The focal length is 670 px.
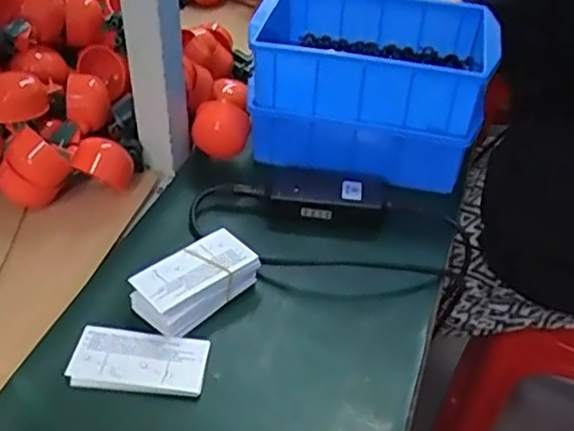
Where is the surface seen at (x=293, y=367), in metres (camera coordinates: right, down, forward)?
(0.006, 0.123, 0.546)

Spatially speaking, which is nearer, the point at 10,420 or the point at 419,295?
the point at 10,420

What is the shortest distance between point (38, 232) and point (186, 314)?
0.633ft

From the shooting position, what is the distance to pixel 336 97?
69.5 centimetres

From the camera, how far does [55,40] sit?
76.3 centimetres

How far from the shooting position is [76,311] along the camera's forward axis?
1.901 ft

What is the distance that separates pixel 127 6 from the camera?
24.58 inches

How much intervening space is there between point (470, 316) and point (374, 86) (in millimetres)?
474

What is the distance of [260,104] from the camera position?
2.341 ft

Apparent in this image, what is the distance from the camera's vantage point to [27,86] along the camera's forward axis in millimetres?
686

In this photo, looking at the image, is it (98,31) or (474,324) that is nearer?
(98,31)

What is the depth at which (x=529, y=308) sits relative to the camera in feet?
3.14

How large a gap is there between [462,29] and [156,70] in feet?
1.16

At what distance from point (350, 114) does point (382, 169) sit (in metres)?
0.07

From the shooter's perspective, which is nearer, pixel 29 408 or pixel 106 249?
pixel 29 408

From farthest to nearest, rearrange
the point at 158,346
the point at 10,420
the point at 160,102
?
1. the point at 160,102
2. the point at 158,346
3. the point at 10,420

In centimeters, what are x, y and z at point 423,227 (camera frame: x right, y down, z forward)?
(13.8, 1.2, 68.1)

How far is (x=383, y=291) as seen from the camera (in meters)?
0.61

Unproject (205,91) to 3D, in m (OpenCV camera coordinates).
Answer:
(-0.091, -0.139, 0.757)

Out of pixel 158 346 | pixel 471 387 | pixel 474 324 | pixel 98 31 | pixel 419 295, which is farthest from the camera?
pixel 471 387

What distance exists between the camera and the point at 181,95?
2.301 ft

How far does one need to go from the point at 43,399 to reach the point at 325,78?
39.7 cm

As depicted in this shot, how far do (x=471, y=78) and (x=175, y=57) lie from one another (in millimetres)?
286
